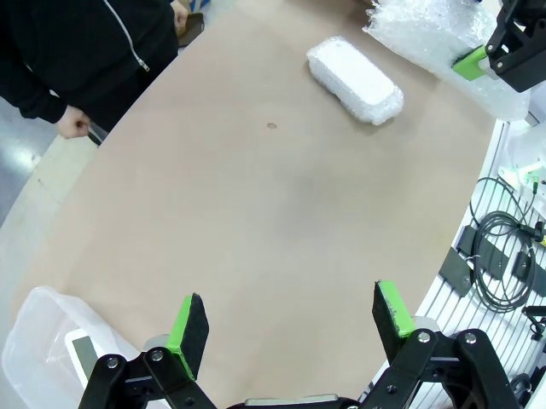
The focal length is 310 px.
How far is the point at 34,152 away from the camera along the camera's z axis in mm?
1469

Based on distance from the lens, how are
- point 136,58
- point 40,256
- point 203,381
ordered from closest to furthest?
point 203,381
point 40,256
point 136,58

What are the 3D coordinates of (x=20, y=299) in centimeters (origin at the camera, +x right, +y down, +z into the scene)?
(-48.3, 17.6, 43.3)

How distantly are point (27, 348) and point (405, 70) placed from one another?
85.0 cm

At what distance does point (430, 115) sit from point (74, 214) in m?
0.662

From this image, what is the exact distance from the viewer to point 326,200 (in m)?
0.466

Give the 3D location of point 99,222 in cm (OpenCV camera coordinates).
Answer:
(-28.9, 2.4, 46.1)

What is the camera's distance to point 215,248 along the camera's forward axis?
452 mm

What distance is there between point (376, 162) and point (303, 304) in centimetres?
25.3

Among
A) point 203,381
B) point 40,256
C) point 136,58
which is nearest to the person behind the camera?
point 203,381

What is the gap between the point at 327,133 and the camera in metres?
0.490

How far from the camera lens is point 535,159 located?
559 mm

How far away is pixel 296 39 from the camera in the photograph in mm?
533

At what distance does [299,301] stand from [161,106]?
0.401 meters

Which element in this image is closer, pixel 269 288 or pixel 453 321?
pixel 269 288

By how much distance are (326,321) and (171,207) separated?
0.292 meters

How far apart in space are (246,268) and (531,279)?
2.248 ft

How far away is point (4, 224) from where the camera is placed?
1363 millimetres

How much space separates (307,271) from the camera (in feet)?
1.460

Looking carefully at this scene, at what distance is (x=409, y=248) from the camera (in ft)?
1.478

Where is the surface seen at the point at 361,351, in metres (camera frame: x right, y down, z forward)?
(0.134, 0.216, 0.418)

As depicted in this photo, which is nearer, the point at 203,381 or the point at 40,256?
the point at 203,381

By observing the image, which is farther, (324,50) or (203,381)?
(324,50)
